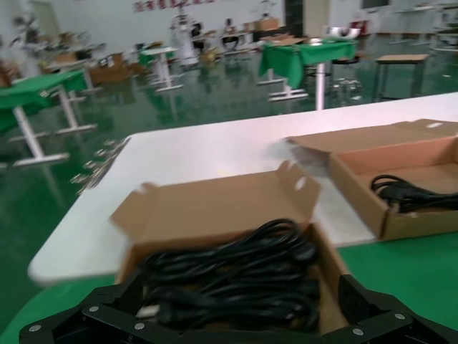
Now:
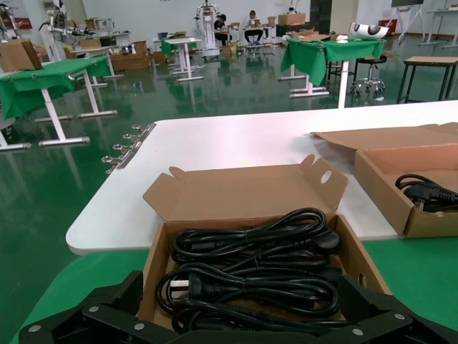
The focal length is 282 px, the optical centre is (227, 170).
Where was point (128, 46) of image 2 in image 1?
[104, 59]
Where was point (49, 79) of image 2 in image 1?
[21, 97]
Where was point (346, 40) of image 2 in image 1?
[319, 43]
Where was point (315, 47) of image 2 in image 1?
[290, 51]
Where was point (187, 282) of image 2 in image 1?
[157, 309]
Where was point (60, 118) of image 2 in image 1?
[37, 136]
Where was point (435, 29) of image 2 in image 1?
[403, 29]
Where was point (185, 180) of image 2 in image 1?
[158, 196]
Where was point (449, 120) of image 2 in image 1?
[420, 117]
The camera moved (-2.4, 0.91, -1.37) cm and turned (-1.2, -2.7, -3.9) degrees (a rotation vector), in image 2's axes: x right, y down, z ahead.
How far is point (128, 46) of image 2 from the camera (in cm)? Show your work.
In image 1: (104, 59)
Lens distortion: small
Without the rotation = (104, 59) rotated by (1.2, 2.7, 3.9) degrees = (126, 47)
Shift in x = 126 - 128 = -2 px, too small to triangulate
Depth ≈ 540.0 cm
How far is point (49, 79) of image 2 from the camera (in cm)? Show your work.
In image 1: (21, 97)
Lens distortion: small
Without the rotation = (21, 97) rotated by (1.2, 2.7, 3.9) degrees = (45, 80)
Shift in x = 45 - 49 = -4 px, too small to triangulate
Depth ≈ 239.9 cm
